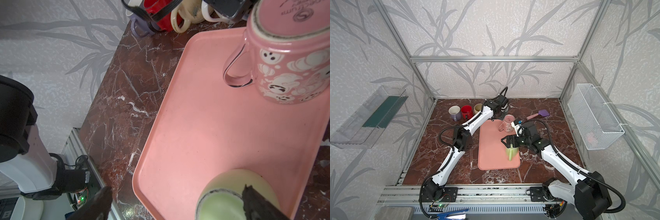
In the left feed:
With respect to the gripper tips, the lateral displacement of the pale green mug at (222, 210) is 4 centimeters right.
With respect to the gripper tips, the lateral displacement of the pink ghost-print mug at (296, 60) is 10 centimeters right.
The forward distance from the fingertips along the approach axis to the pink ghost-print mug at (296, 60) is 6 centimeters.
